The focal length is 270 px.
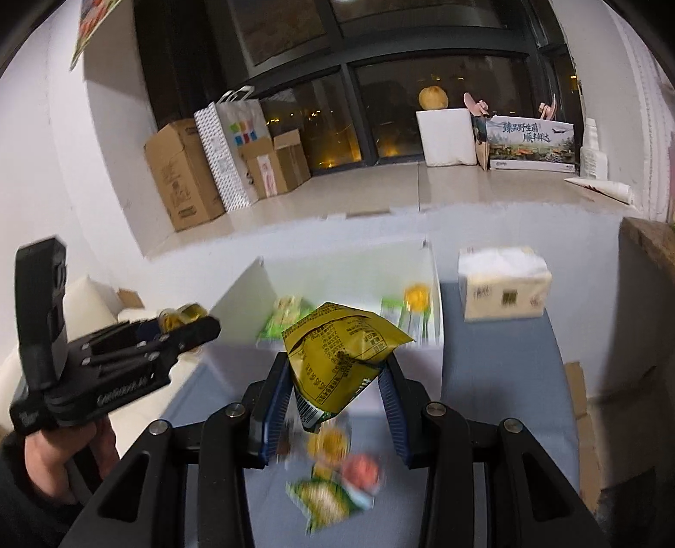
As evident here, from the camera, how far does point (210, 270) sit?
69.0 centimetres

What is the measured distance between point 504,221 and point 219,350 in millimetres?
491

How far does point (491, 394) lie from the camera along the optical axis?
0.245m

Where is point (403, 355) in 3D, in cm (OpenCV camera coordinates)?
(5.4, 6.6, 20.5)

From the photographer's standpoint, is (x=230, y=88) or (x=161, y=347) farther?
(x=230, y=88)

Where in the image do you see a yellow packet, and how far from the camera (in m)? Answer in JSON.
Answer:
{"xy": [338, 343], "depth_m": 0.100}

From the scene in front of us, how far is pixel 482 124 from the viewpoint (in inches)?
22.27

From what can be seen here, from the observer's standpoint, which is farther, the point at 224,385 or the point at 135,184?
the point at 135,184

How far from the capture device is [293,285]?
0.458 meters

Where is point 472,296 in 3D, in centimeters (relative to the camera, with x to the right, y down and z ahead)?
(18.4, 2.8, 32.9)

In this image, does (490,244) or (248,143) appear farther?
(248,143)

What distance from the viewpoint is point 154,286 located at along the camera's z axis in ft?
2.763

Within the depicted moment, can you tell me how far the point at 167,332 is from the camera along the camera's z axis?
14.8 centimetres

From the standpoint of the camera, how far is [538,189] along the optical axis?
1.385 feet

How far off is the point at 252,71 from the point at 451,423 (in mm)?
1305

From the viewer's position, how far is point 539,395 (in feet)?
0.715

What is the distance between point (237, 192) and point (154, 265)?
0.391m

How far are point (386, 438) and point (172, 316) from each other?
0.244 meters
